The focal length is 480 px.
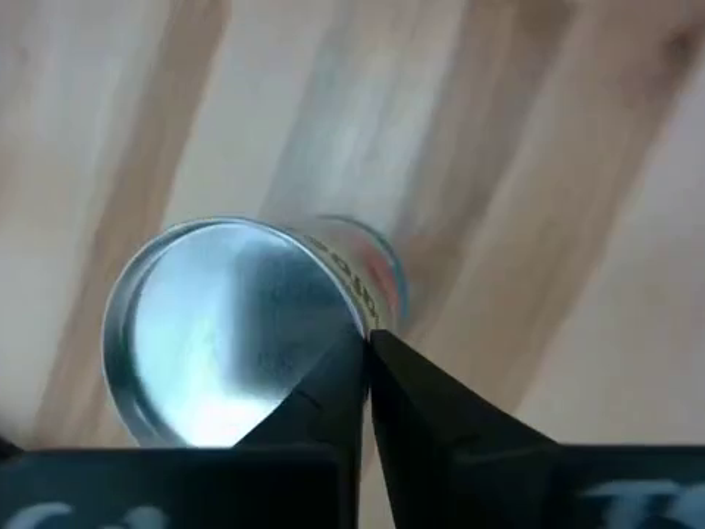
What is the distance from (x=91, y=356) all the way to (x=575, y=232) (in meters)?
0.229

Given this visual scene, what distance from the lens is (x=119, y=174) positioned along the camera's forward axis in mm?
221

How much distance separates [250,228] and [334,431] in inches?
2.99

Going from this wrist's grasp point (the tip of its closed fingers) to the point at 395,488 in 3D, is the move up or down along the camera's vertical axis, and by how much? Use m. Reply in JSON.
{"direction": "down", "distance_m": 0.020}

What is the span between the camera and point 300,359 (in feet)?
0.414

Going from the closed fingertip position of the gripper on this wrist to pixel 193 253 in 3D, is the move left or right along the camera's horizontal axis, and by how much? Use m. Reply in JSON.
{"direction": "left", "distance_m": 0.046}

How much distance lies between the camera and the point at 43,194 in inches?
9.03

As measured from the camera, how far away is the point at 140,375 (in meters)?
0.129

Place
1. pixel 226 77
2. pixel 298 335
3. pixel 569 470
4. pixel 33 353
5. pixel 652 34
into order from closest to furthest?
pixel 569 470, pixel 298 335, pixel 652 34, pixel 226 77, pixel 33 353

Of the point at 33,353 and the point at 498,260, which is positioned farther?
the point at 33,353

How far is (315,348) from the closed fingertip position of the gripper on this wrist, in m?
0.020

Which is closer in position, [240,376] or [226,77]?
[240,376]

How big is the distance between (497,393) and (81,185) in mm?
215

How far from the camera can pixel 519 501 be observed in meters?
0.043

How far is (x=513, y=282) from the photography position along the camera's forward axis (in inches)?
7.66

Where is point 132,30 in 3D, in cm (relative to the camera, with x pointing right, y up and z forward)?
(-10.3, 10.9, 21.4)

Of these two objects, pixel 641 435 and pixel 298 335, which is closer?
pixel 298 335

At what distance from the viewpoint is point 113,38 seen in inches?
8.52

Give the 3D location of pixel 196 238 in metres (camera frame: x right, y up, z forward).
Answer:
(-0.043, 0.007, 0.126)

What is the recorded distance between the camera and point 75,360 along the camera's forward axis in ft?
0.761

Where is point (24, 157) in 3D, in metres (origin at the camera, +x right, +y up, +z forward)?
(-0.167, 0.054, 0.230)

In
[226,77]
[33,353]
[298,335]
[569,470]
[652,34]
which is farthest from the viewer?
[33,353]

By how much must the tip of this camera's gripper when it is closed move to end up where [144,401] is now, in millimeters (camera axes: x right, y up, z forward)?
(-61, -18, 19)

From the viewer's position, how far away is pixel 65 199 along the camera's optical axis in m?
0.227

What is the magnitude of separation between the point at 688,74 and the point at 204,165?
0.193 meters

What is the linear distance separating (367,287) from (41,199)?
0.190 metres

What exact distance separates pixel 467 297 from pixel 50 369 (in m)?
0.211
